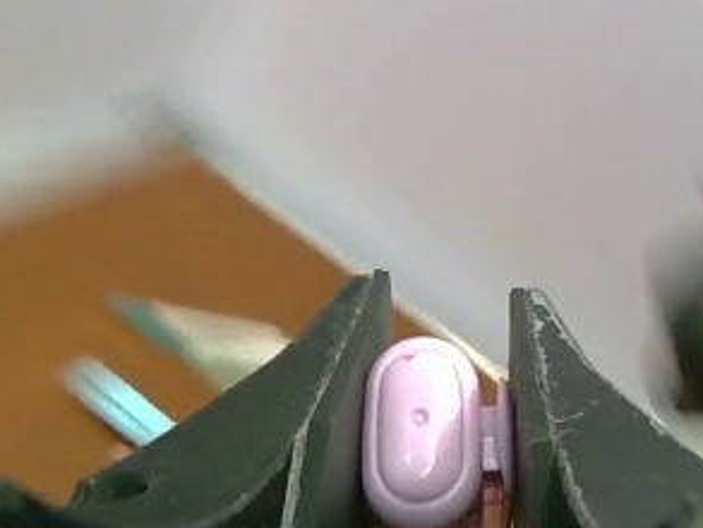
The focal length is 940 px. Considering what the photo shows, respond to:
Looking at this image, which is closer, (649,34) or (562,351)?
(562,351)

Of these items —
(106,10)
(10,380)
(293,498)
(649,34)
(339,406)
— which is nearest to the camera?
(293,498)

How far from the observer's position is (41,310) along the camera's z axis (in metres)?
0.628

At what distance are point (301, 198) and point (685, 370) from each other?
22.91 inches

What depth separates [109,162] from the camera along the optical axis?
77.5 centimetres

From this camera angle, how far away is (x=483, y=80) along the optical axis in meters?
0.746

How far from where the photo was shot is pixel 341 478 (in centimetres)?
10.3

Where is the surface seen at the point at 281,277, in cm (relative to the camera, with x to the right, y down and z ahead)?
(-5.1, 0.9, 74.5)

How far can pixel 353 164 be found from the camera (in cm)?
84.0

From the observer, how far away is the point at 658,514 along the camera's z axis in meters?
0.067

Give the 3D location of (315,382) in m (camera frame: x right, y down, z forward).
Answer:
(-0.004, 0.012, 0.104)

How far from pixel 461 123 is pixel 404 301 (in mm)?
156

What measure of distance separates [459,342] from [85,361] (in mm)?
295

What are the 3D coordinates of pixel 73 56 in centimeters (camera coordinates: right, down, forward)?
(-20.7, -15.7, 72.8)

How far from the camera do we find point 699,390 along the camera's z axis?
297 millimetres

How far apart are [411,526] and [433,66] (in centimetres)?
68.3

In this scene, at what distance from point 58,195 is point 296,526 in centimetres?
67.5

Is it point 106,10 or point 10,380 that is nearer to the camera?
point 10,380

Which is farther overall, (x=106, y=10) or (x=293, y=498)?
(x=106, y=10)

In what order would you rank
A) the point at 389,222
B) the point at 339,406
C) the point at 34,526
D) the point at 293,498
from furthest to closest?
the point at 389,222, the point at 339,406, the point at 293,498, the point at 34,526

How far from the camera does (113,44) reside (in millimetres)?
760

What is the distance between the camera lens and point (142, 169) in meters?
0.783

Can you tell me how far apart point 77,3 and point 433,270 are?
0.357 m
